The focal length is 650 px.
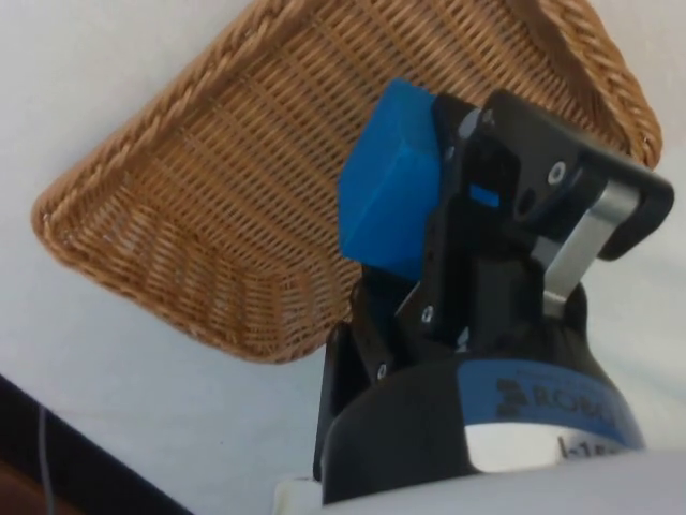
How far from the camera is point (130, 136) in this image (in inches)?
12.40

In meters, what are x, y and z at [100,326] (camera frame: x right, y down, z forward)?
(-0.197, 0.047, 0.528)

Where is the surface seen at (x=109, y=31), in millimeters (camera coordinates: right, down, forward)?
(-125, -125, 348)

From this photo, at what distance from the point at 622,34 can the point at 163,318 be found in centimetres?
30.6

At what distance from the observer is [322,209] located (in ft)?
1.332

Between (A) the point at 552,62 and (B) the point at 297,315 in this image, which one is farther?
(B) the point at 297,315

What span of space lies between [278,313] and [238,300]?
0.029 metres

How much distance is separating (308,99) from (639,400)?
0.396 metres

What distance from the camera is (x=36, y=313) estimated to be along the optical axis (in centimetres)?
52.0

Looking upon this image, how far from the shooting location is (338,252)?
430mm

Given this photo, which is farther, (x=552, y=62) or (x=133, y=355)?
(x=133, y=355)

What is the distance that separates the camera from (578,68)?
291 mm

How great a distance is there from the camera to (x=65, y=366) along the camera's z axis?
0.569 m

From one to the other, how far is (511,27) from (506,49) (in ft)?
0.038

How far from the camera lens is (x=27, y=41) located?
0.354 m

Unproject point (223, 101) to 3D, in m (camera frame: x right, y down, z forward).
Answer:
(-0.067, -0.091, 0.357)

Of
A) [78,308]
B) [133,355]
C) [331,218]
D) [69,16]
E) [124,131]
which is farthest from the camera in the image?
[133,355]

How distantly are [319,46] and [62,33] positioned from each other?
0.457ft

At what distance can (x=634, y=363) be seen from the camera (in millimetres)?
523

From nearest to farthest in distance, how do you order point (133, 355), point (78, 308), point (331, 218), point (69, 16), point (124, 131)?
point (124, 131)
point (69, 16)
point (331, 218)
point (78, 308)
point (133, 355)

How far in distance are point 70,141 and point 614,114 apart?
1.006 ft

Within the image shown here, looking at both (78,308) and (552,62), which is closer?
(552,62)

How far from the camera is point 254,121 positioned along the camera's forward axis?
1.194ft
